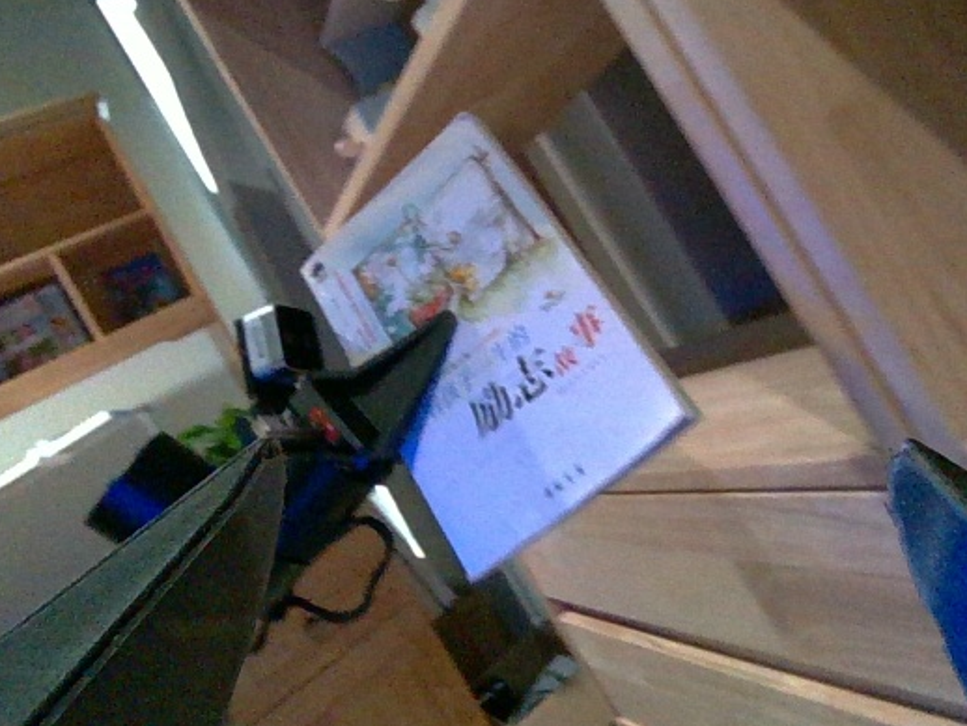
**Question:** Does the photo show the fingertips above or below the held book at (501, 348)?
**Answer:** below

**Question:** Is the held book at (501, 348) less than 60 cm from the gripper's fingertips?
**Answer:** yes

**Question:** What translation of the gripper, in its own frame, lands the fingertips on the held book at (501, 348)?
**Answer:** left: 1.9 cm, then down: 13.9 cm, then forward: 23.6 cm

